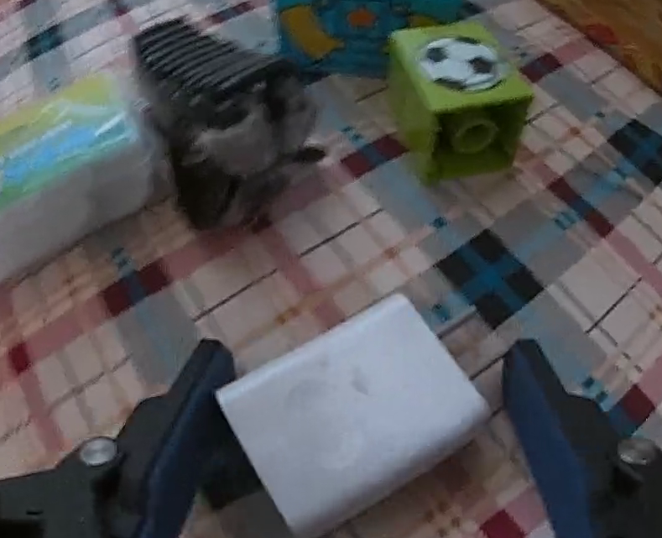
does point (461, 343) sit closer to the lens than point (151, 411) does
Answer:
No.
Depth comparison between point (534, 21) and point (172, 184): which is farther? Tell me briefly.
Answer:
Point (534, 21) is further.
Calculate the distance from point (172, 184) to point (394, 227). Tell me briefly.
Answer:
3 inches
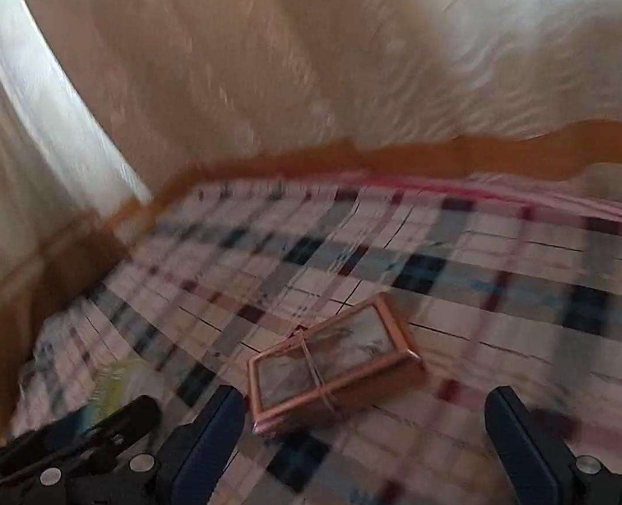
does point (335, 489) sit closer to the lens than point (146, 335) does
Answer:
Yes.
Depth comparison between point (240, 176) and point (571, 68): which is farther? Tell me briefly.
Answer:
Point (240, 176) is further.
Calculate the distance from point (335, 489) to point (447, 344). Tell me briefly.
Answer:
3 inches
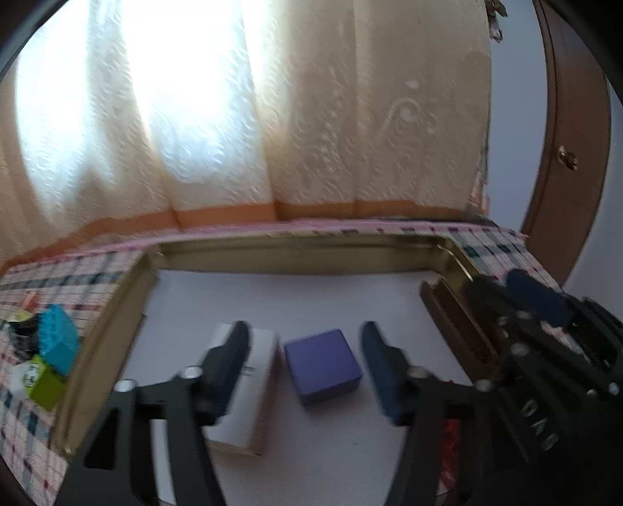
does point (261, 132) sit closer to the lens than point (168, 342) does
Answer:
No.
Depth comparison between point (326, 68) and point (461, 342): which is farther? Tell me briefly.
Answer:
Point (326, 68) is further.
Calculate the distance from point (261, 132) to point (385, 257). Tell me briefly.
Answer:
8 inches
